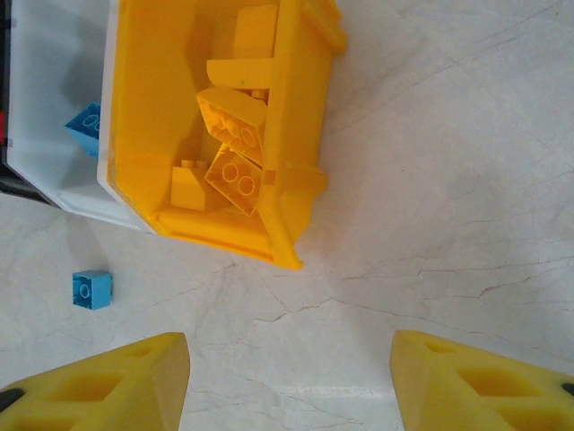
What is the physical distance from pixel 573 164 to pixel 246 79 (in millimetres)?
188

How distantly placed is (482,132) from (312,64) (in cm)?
10.2

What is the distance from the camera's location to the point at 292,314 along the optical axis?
256mm

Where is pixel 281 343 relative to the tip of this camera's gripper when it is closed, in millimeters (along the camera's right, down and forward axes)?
(-3, 59, 169)

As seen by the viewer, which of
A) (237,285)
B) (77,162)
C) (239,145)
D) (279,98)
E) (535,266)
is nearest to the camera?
(279,98)

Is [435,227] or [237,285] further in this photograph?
[237,285]

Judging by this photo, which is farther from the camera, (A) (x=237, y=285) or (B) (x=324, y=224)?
(A) (x=237, y=285)

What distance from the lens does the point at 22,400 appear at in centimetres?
6.0

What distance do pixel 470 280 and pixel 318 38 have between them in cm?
16.3

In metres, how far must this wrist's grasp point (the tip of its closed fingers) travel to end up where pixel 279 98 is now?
0.117

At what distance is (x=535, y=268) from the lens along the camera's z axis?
0.187m

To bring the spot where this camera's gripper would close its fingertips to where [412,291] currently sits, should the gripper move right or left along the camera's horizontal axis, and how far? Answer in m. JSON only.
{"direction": "right", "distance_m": 0.078}

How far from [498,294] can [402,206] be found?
0.236 feet

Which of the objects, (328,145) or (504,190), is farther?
(328,145)

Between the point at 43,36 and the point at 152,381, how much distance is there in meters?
0.321

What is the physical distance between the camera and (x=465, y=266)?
20.2 centimetres

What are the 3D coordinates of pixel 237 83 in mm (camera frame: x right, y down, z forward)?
(-30, -87, 228)

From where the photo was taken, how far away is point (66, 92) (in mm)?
304

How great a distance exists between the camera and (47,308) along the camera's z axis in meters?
0.404

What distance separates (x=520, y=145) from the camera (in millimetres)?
187

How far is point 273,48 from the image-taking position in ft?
0.770

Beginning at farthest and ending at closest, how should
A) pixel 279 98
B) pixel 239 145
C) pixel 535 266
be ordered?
pixel 239 145, pixel 535 266, pixel 279 98

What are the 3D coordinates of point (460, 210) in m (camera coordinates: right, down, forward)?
(0.103, -0.004, 0.202)

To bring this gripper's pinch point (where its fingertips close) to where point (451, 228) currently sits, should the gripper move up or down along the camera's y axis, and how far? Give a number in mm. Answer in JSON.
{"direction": "up", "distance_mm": 28}

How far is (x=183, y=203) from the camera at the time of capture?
0.254m

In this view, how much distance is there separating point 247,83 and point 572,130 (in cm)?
18.0

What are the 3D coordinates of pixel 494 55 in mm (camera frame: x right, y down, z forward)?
(116, -88, 191)
